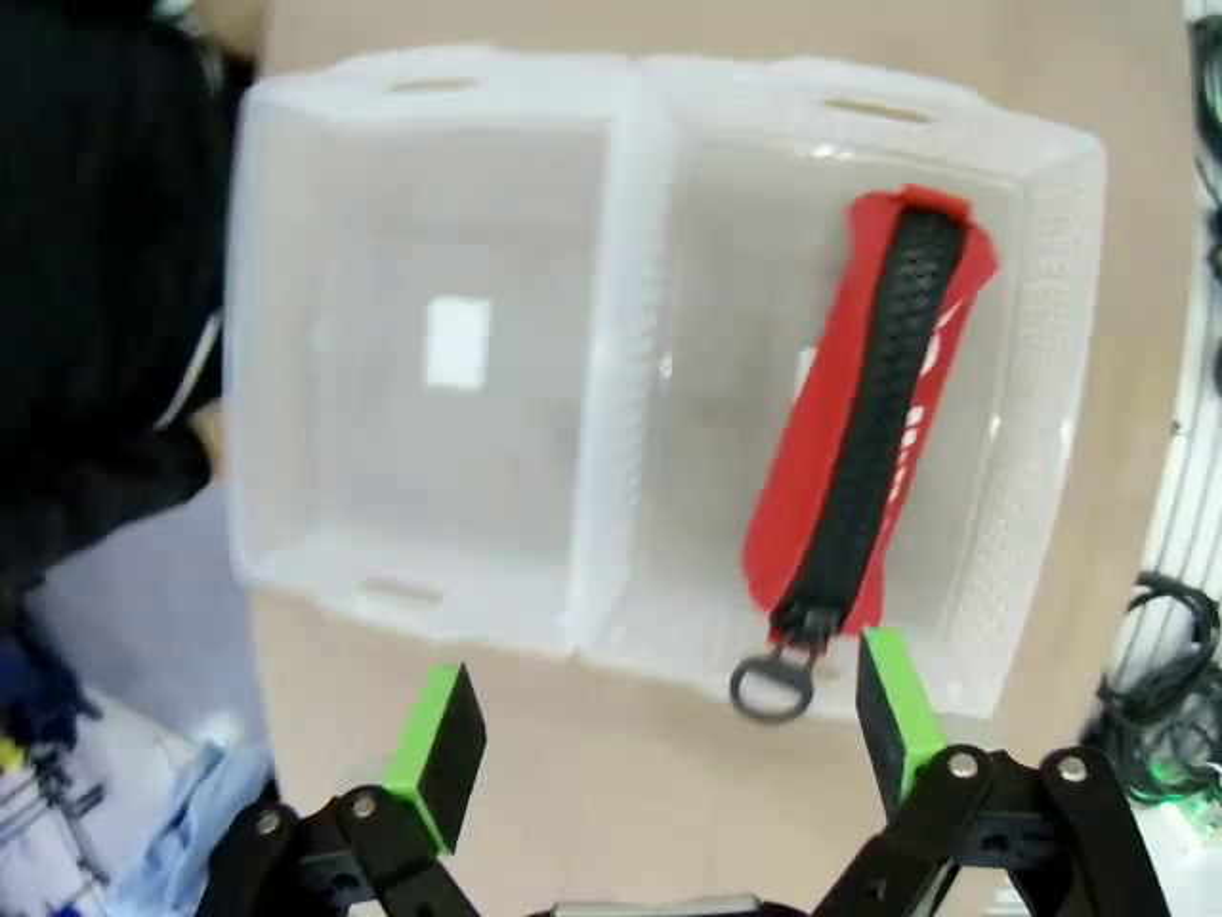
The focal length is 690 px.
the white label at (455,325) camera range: 15 inches
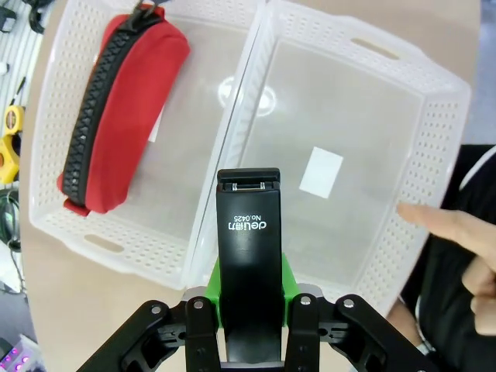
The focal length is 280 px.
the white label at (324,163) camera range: 12 inches
